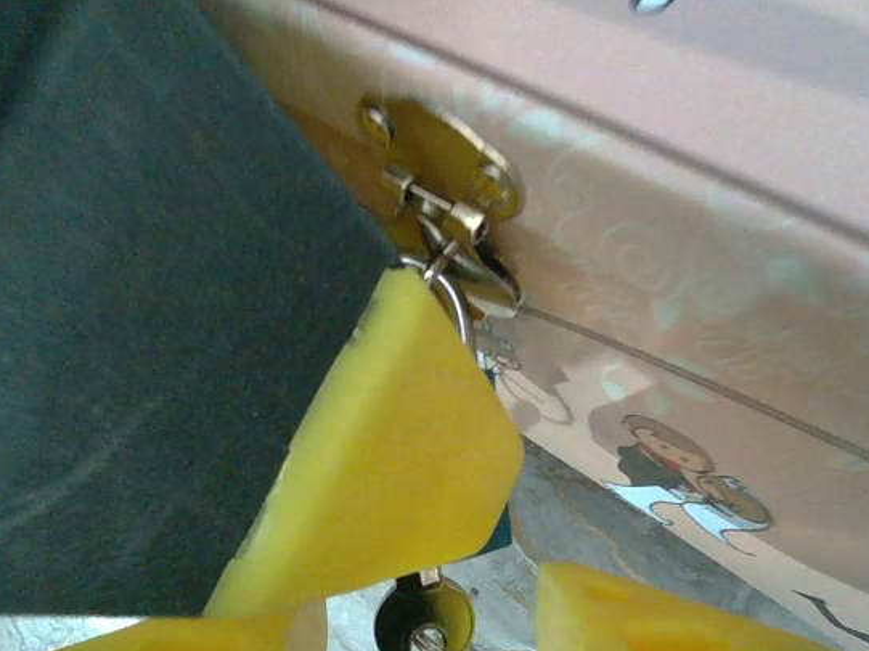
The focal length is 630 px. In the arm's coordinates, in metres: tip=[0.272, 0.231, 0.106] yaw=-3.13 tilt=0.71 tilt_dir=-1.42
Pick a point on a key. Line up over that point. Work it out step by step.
Key: pixel (434, 619)
Where the gripper would land: (431, 596)
Gap right in the image ≈ 0.001 m
Gap up in the image ≈ -0.003 m
Image right, in the arm's axes = (cos(yaw), sin(yaw)) = (cos(-3.13), sin(-3.13)) = (-1.000, -0.012)
Image up, in the arm's axes = (-sin(yaw), cos(yaw)) = (0.012, -1.000)
Move = gap right × image right + gap up × image up = 0.001 × (-1.000, -0.012) + (-0.003) × (0.012, -1.000) = (-0.001, 0.003) m
New position = tip + move = (0.272, 0.231) + (-0.001, 0.003) = (0.271, 0.234) m
Distance to move = √((-0.001)² + 0.003²) = 0.003 m
Lined up already (within 0.02 m)? 0.003 < 0.02, so yes
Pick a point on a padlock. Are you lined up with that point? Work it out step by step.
Padlock: pixel (501, 531)
Where the gripper would land: (431, 596)
Gap right in the image ≈ 0.010 m
Gap up in the image ≈ 0.009 m
Image right, in the arm's axes = (cos(yaw), sin(yaw)) = (cos(-3.13), sin(-3.13)) = (-1.000, -0.012)
Image up, in the arm's axes = (-sin(yaw), cos(yaw)) = (0.012, -1.000)
Move = gap right × image right + gap up × image up = 0.010 × (-1.000, -0.012) + 0.009 × (0.012, -1.000) = (-0.010, -0.009) m
New position = tip + move = (0.272, 0.231) + (-0.010, -0.009) = (0.262, 0.222) m
Distance to move = √((-0.010)² + (-0.009)²) = 0.013 m
Lined up (within 0.02 m)? 0.013 < 0.02, so yes
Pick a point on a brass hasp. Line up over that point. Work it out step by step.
Brass hasp: pixel (440, 172)
Where the gripper would land: (431, 596)
Gap right in the image ≈ 0.007 m
Gap up in the image ≈ 0.048 m
Image right, in the arm's axes = (cos(yaw), sin(yaw)) = (cos(-3.13), sin(-3.13)) = (-1.000, -0.012)
Image up, in the arm's axes = (-sin(yaw), cos(yaw)) = (0.012, -1.000)
Move = gap right × image right + gap up × image up = 0.007 × (-1.000, -0.012) + 0.048 × (0.012, -1.000) = (-0.006, -0.048) m
New position = tip + move = (0.272, 0.231) + (-0.006, -0.048) = (0.266, 0.183) m
Distance to move = √((-0.006)² + (-0.048)²) = 0.048 m
Lined up already (within 0.02 m)? 0.048 ≥ 0.02, so no
